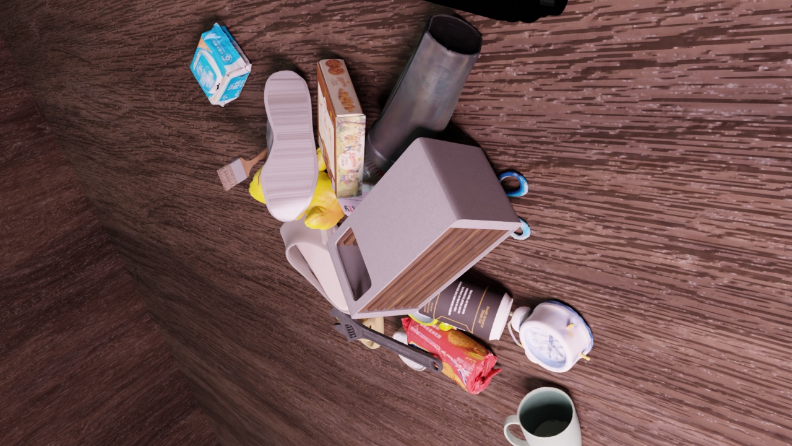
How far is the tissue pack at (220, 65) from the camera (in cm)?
102.6
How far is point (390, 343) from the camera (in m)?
0.973
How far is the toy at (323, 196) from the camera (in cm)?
98.6
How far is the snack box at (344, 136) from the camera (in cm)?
81.9
